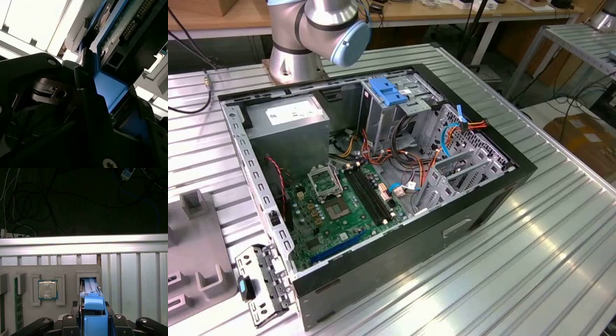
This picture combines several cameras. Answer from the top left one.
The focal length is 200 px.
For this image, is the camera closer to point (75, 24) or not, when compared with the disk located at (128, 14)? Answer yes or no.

no

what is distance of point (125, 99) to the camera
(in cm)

approximately 13.3 cm

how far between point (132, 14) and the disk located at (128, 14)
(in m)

approximately 0.010 m

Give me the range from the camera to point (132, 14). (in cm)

approximately 11.1 cm

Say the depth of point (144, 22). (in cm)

approximately 10.4 cm

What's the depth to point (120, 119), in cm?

approximately 12.6 cm

